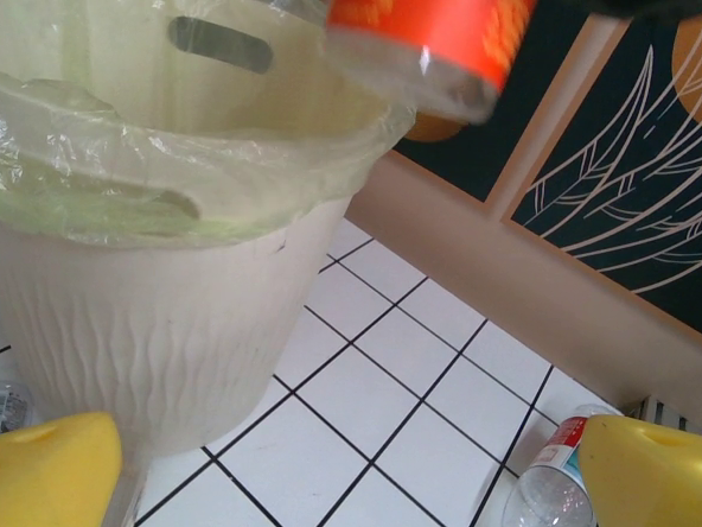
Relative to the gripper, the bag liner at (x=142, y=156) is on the left.
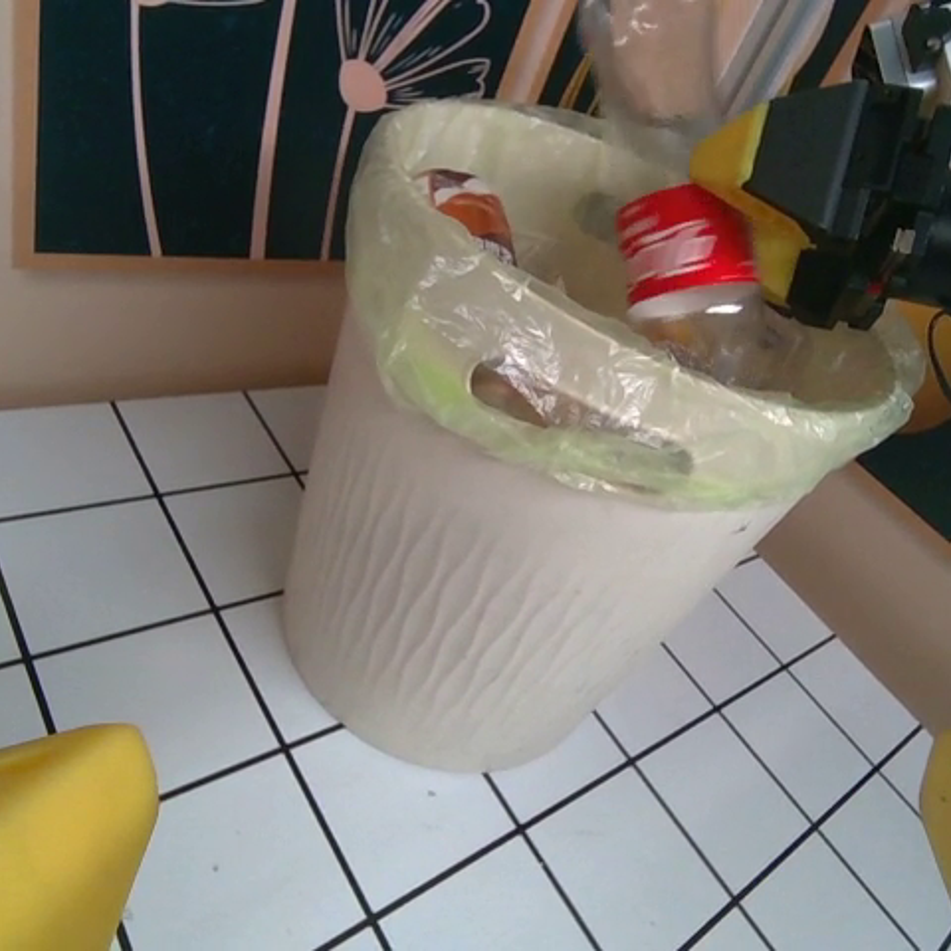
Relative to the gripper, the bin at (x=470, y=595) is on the left.
